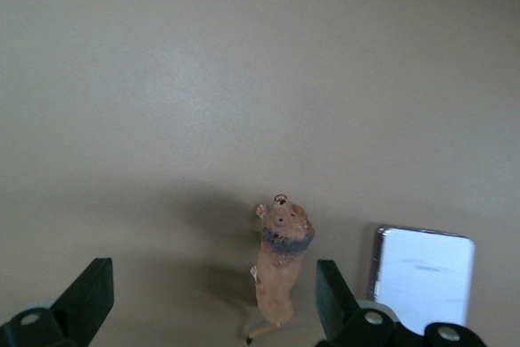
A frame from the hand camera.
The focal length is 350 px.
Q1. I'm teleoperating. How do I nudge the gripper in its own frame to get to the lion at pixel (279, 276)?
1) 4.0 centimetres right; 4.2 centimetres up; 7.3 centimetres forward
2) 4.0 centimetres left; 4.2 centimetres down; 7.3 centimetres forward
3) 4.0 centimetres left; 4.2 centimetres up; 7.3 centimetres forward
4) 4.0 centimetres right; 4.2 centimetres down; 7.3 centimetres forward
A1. 4)

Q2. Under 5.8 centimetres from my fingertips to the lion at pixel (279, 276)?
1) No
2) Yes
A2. 1)

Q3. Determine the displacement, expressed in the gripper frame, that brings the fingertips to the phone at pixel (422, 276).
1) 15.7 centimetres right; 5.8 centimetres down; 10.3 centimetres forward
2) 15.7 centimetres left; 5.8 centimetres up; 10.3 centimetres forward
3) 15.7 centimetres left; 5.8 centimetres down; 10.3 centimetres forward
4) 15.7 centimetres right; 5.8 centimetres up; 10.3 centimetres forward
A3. 1)

